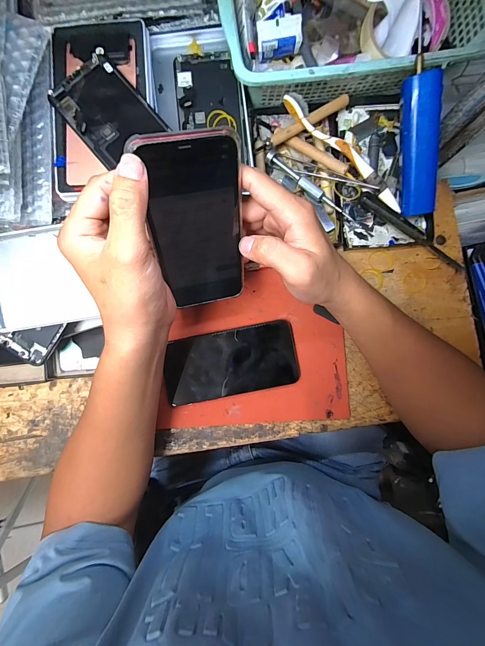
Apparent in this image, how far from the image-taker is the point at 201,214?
239 millimetres

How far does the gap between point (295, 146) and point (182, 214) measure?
20.7 cm

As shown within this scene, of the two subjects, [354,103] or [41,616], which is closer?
[41,616]

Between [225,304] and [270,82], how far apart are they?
0.23 meters

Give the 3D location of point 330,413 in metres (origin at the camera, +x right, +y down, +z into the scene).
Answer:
(0.104, 0.107, 0.354)

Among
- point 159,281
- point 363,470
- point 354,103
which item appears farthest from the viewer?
point 363,470

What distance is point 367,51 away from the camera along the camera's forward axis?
32.5cm

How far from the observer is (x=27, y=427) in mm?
360

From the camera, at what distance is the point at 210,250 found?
265 mm

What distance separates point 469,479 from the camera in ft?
0.84

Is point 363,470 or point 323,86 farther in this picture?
point 363,470

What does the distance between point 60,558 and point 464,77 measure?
1.992 ft

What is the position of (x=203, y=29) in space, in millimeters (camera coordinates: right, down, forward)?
(-44, -329, 336)

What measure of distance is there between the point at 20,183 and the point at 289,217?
0.867ft

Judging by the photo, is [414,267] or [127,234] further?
[414,267]

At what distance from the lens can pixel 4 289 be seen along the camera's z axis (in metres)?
0.33

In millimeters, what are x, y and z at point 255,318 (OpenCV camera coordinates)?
(15, -5, 361)

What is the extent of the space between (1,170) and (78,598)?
357 millimetres

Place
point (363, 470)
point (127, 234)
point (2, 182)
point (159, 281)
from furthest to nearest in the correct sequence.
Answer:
point (363, 470) > point (2, 182) > point (159, 281) > point (127, 234)

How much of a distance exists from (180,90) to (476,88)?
29.2 cm

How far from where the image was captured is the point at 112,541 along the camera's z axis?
28.5 cm

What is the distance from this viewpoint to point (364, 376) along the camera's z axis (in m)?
0.36

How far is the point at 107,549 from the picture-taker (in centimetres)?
27.6
